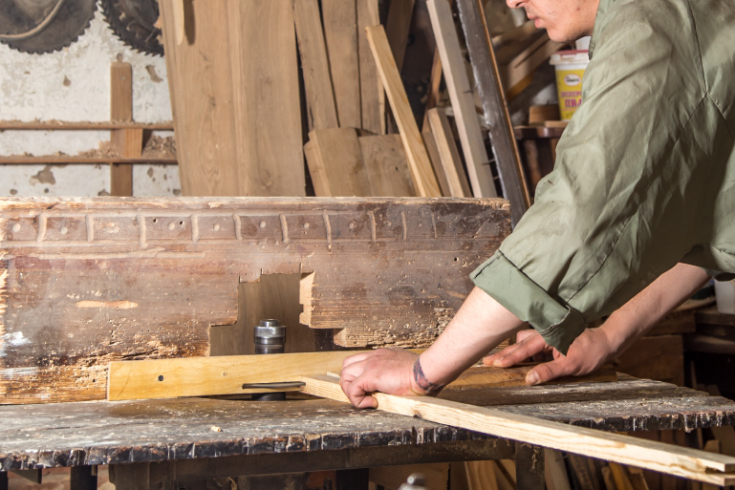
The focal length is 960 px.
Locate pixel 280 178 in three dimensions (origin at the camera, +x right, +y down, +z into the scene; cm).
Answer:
(-24, -18, 262)

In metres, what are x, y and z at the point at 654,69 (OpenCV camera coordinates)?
(0.38, -0.24, 1.31)

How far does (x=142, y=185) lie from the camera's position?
9.28 ft

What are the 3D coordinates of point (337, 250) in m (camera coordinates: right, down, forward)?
(-0.06, 0.01, 1.86)

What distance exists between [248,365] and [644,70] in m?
0.84

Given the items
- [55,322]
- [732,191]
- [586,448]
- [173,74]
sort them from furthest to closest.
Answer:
1. [173,74]
2. [55,322]
3. [732,191]
4. [586,448]

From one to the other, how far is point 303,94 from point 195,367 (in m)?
1.25

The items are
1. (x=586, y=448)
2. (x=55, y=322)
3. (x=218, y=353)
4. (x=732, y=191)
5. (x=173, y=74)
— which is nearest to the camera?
(x=586, y=448)

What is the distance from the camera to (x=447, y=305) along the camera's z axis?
1961 millimetres

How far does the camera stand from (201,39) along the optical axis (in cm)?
268

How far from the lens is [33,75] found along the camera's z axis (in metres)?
2.69

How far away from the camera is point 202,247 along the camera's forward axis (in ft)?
5.78

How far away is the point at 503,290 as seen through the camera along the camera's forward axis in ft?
4.35

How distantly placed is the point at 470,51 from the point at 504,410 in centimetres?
145

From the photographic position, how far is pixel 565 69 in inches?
113

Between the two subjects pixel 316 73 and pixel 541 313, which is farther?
pixel 316 73

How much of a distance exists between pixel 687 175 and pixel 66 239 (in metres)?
1.02

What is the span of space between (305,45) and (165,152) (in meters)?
0.53

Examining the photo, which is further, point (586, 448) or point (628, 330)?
point (628, 330)

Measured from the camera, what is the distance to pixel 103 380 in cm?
168

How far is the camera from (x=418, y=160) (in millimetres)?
2675

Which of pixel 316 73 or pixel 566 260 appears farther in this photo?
pixel 316 73

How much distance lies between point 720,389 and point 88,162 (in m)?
2.19
